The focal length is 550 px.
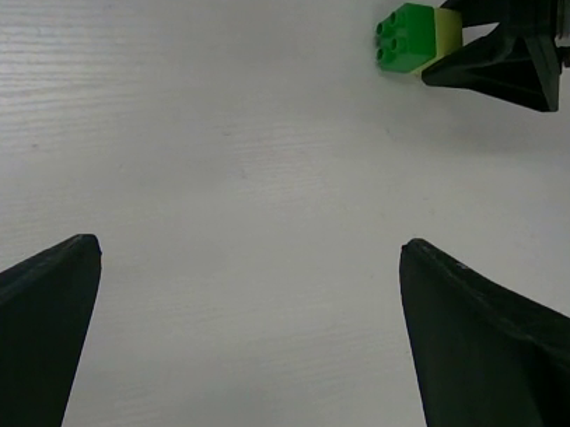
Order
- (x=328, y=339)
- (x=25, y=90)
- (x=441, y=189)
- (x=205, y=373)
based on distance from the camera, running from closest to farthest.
(x=25, y=90)
(x=205, y=373)
(x=328, y=339)
(x=441, y=189)

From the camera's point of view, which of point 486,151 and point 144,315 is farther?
point 486,151

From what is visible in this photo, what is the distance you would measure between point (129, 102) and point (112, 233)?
71mm

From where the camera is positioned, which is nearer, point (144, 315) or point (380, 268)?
point (144, 315)

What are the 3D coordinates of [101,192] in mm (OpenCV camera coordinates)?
(-97, -11, 287)

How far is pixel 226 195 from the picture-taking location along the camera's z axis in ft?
1.02

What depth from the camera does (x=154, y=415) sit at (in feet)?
0.97

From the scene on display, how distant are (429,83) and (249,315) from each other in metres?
0.18

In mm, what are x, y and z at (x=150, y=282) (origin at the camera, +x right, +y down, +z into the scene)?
(-73, 37, 295)

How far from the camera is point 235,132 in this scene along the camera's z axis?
1.024ft

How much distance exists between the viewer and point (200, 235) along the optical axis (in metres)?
0.30

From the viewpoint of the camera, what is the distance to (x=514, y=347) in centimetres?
8.3

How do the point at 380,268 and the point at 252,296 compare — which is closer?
the point at 252,296

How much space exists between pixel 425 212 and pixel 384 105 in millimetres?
73

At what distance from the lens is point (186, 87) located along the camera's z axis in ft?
0.99

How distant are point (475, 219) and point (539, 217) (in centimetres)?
5.5

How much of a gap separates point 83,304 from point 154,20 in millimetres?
206

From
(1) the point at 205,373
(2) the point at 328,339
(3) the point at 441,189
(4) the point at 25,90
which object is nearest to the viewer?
(4) the point at 25,90

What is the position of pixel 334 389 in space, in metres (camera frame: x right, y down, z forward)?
(0.029, 0.104, 0.331)

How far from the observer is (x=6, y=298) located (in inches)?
3.84

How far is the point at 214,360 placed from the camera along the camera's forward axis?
12.07 inches

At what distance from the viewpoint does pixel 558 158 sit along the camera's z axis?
0.39 meters

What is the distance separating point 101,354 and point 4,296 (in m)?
0.20
